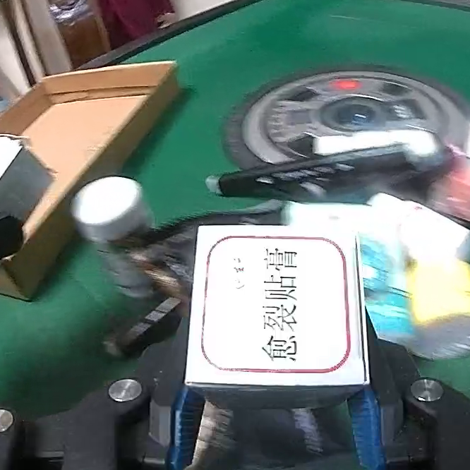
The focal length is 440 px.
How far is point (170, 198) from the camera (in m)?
0.32
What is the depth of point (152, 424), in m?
0.07
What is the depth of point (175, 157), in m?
0.37
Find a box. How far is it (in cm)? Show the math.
Pixel: (277, 310)
Edges: (190, 316), (364, 315)
Span in the image = sqrt((364 - 190)**2 + (316 - 315)**2) = 174 px
True span ~ 3.5 cm
Distance from the camera = focal length * true span / span in the image = 440 * 3.5 / 174 = 8.9 cm
